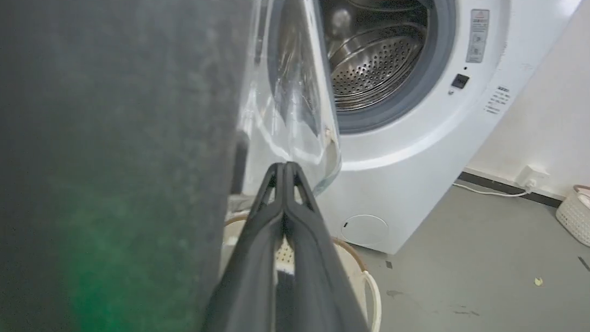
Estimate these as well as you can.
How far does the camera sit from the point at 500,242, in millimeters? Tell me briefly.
904 mm, roughly.
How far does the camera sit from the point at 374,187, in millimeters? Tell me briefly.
582 mm, roughly.
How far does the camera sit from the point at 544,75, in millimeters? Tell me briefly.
882 mm, roughly.
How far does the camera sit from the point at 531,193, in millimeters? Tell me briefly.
1175 mm, roughly.
